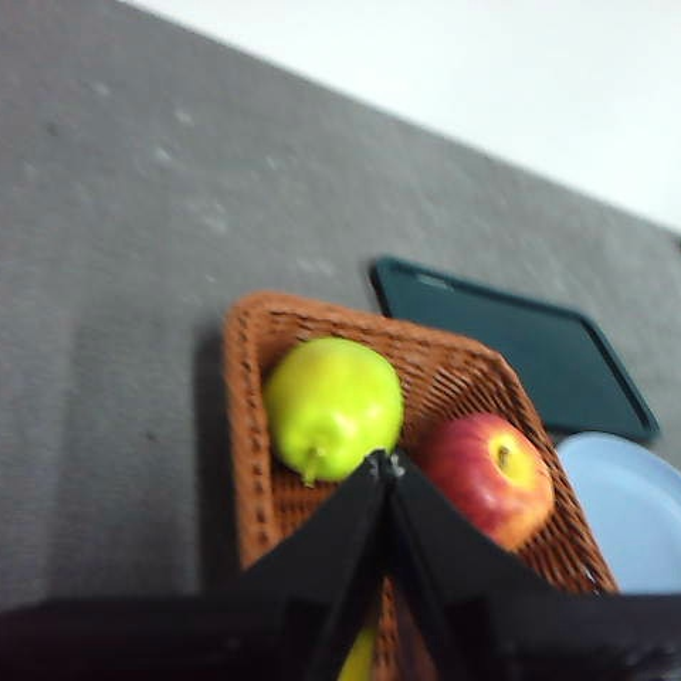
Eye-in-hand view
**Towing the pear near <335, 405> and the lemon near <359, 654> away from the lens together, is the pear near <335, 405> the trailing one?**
No.

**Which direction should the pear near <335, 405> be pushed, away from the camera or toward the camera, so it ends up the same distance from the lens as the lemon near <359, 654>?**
Toward the camera.

